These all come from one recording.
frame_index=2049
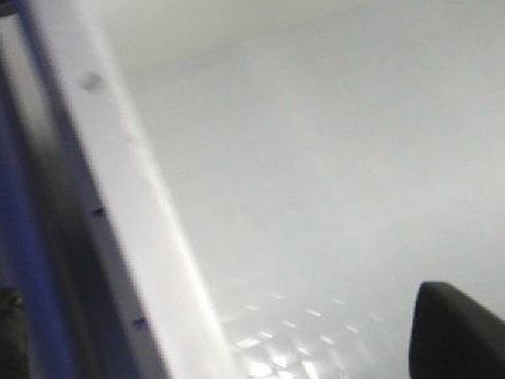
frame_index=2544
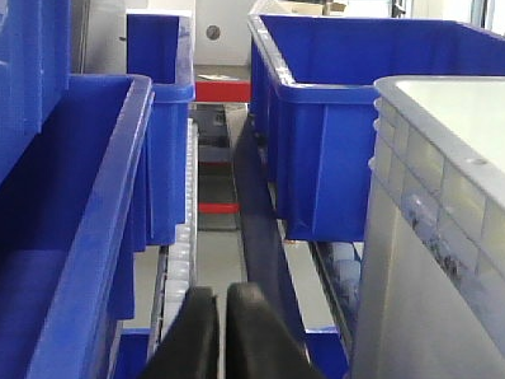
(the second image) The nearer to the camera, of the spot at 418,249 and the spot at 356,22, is the spot at 418,249.
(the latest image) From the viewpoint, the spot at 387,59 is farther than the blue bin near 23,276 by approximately 488 mm.
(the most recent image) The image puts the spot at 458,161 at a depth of 251 mm.
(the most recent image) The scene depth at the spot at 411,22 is 1008 mm.
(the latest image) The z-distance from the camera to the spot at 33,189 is 554 mm.
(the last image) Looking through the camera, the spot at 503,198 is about 220 mm away.
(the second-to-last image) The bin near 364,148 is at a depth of 440 mm.
